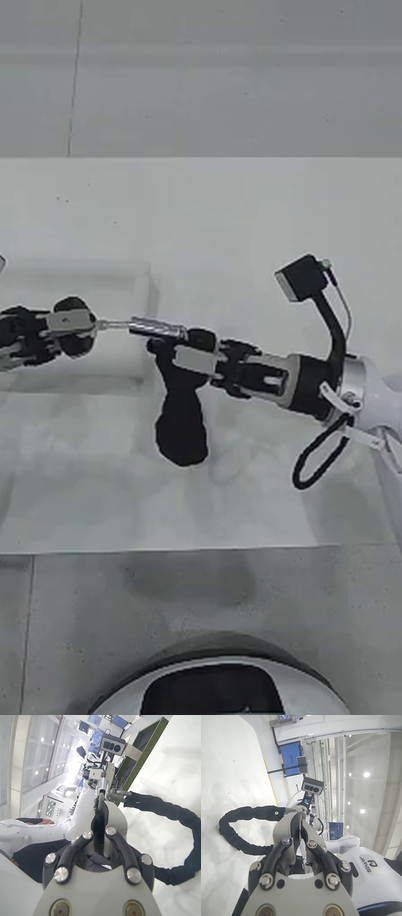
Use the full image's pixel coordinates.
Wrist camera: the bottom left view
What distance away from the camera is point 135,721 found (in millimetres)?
3825

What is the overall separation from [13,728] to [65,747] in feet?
10.659

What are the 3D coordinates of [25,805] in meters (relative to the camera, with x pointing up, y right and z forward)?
(0.586, -4.391, 5.423)

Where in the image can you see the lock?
[115, 795]

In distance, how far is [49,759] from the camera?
6041 millimetres

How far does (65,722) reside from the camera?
5.320 metres

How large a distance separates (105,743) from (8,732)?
6.023 m

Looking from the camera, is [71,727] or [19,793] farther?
[71,727]

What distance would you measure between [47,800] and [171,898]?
7.570 metres

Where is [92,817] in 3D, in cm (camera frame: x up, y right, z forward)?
(-0.2, -0.9, 10.9)

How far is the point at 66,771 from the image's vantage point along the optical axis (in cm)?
690.1

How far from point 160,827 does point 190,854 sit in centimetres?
11.5

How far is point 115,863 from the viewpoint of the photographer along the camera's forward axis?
0.078m

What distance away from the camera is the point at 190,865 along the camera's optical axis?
0.176 meters

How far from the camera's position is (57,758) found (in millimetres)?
6409

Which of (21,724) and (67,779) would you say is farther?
(67,779)

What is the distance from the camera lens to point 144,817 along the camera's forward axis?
14.47 inches

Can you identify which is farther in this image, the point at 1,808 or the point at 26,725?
the point at 1,808
